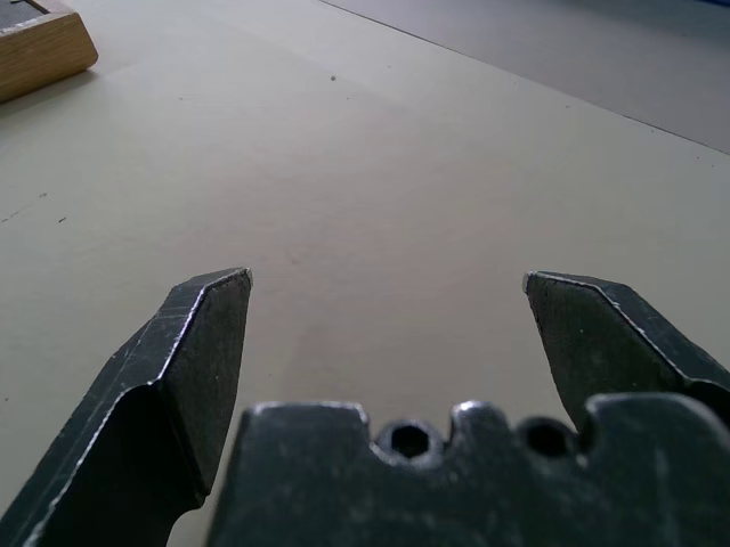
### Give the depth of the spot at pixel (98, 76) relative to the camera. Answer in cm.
24.9 cm

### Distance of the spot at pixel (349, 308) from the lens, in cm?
14.0 cm

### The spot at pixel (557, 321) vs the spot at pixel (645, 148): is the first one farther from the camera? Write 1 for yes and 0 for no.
0

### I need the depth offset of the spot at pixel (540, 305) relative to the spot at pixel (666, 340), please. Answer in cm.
3.5 cm

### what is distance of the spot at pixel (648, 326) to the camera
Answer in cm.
6.6 cm

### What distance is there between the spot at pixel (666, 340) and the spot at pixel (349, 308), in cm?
9.0 cm

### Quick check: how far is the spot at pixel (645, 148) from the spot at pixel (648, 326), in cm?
16.3 cm

